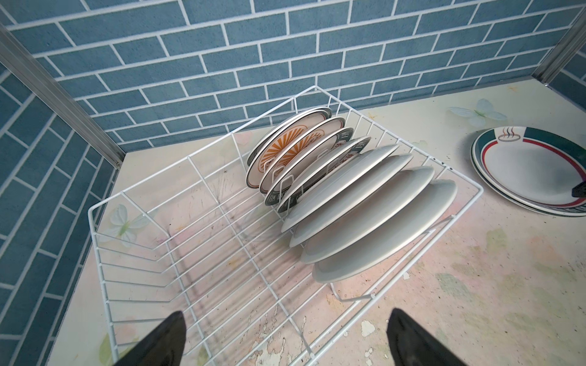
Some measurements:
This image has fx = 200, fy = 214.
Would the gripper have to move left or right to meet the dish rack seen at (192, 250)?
left

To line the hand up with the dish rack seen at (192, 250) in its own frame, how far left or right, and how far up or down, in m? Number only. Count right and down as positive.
(-0.168, 0.162)

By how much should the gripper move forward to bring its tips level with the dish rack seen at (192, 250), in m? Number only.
0.244

